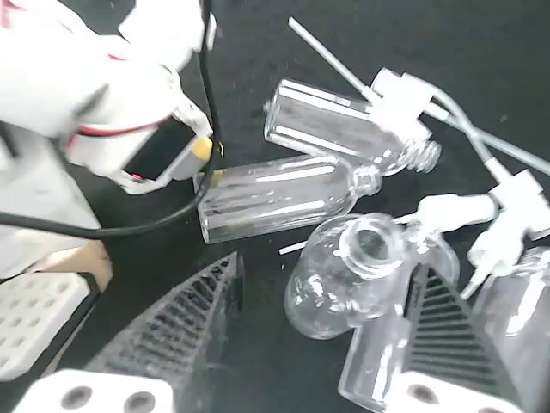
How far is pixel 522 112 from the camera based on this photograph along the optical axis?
0.927 ft

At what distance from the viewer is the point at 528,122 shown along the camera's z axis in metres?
0.280

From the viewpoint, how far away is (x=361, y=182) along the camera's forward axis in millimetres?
231

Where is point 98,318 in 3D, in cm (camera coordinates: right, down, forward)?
(-9.5, 6.5, 21.7)

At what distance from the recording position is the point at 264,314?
229 mm

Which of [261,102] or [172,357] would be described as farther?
[261,102]

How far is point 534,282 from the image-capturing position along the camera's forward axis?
0.675 ft

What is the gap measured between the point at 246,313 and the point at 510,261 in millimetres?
153

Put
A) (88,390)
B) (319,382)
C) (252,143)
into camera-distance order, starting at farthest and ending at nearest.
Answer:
(252,143)
(319,382)
(88,390)

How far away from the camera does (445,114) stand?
28.2 cm

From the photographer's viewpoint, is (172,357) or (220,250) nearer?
(172,357)

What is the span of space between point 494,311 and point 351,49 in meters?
0.209

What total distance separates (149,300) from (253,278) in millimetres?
60

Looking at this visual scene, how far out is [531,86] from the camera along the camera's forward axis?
0.291 metres

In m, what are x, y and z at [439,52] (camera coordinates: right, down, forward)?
(0.131, -0.114, 0.303)

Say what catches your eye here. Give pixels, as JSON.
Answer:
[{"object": "upright bottle", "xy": [345, 301]}]

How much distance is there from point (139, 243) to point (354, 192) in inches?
5.20

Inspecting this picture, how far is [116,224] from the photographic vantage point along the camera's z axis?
0.785 feet
